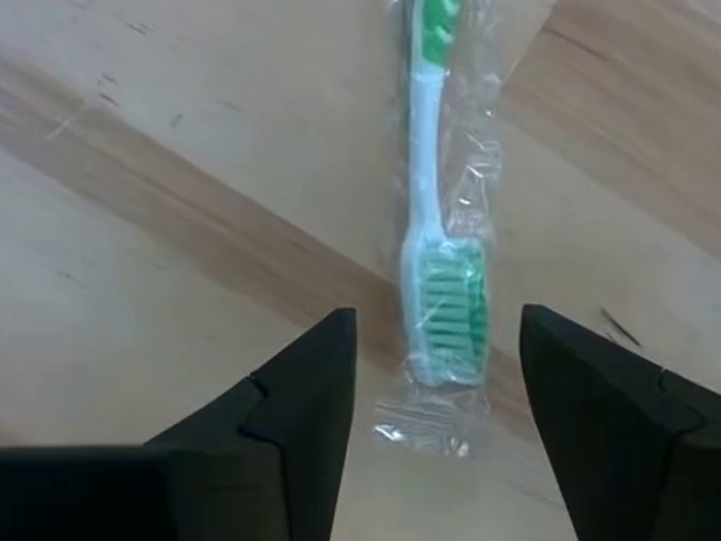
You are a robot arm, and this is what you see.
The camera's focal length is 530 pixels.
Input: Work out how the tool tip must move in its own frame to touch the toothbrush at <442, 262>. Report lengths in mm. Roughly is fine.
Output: left 1; up 14; forward 7
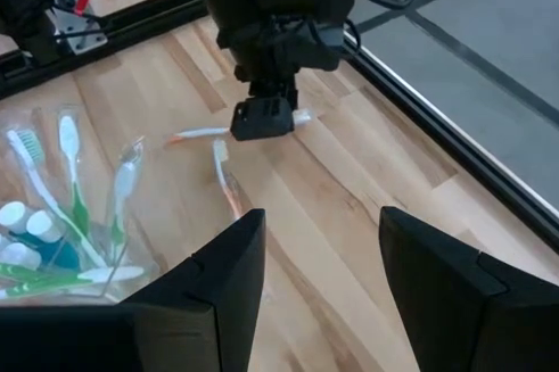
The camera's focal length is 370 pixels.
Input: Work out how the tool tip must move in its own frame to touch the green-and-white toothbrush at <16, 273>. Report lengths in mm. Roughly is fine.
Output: left 227; down 126; forward 144
